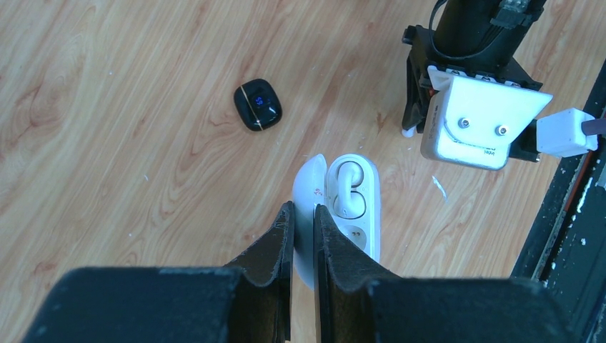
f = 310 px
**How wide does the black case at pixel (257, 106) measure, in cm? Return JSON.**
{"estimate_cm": 4.5}

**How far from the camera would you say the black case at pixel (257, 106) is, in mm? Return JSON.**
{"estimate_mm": 324}

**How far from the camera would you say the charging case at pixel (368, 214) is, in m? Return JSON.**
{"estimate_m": 0.146}

